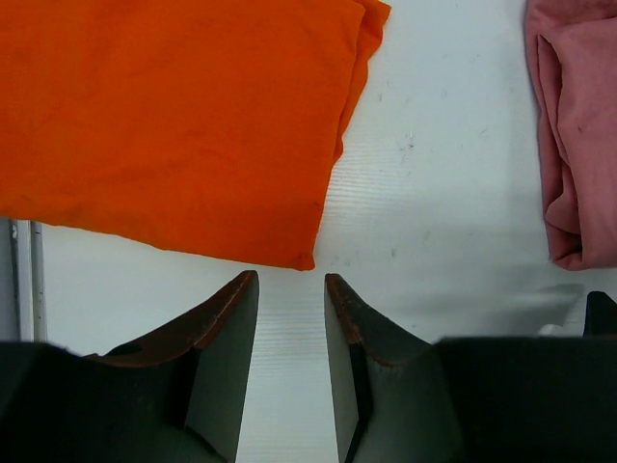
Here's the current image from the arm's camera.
Verify: TCP axis passes within 40 millimeters of the cloth at 178,125. True or false?
false
If the end effector travels 100 millimeters straight along where it's pointed, does it stop short of the cloth at 178,125? True or false?
true
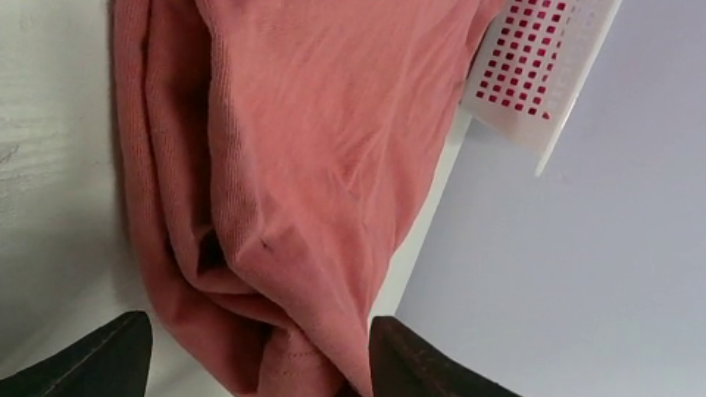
If the end effector travels 100 millimeters straight along where it's pointed, does it stop short of the cloth at 291,66? True or false?
false
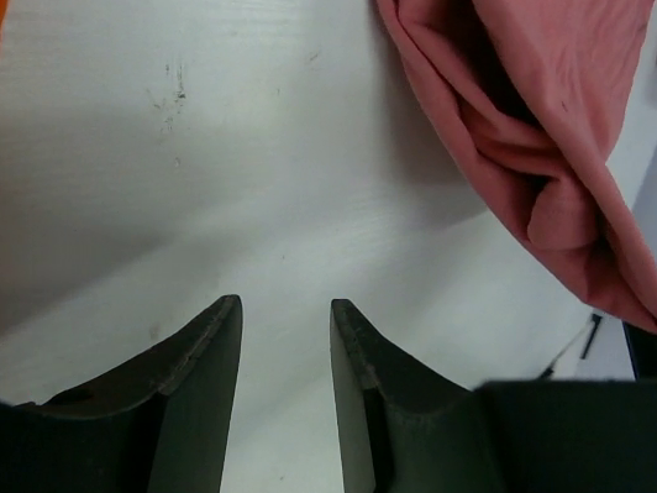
If the end effector travels 38 millimeters straight along where it's pointed, does it stop short of the cloth at 519,41? True or false?
true
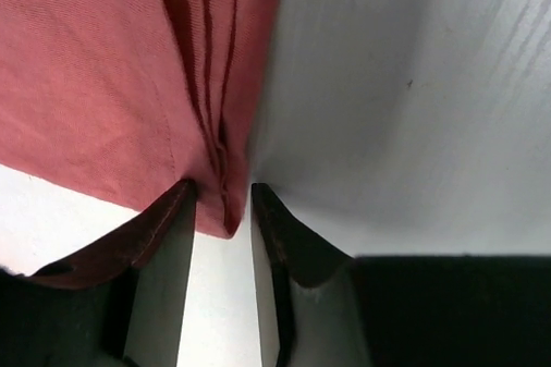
If the end effector travels 40 millimeters straight along where it's pointed, does it stop short of the cloth at 84,17? True or false?
false
